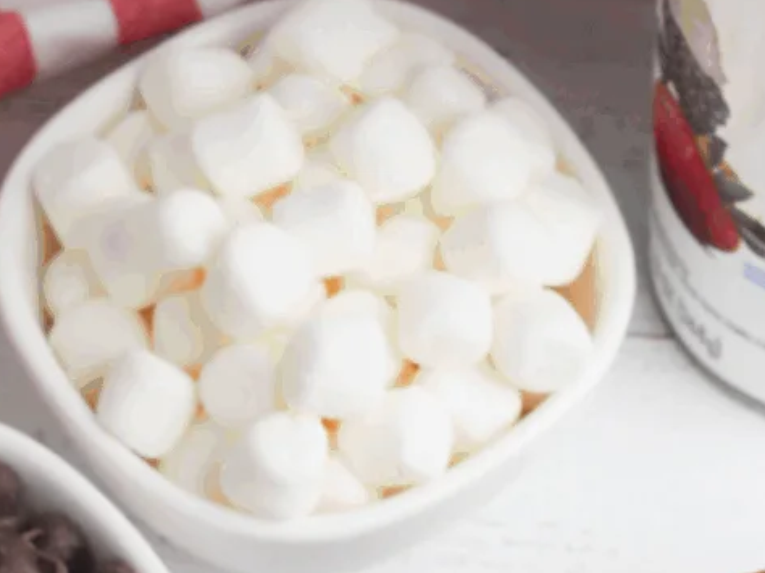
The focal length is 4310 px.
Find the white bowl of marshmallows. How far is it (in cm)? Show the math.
Pixel: (312, 276)
Edge pixels: (8, 326), (623, 228)
Size in the image = √((623 - 8)² + (326 - 228)²) = 623 px
Real size ≈ 9.6 cm
Depth = focal length × real size / size in the image = 4310 × 9.6 / 623 = 66.4 cm
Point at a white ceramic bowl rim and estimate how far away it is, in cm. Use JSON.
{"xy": [386, 507], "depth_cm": 65.9}
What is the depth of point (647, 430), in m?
0.713
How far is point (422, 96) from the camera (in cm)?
67.9
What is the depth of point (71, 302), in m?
0.667
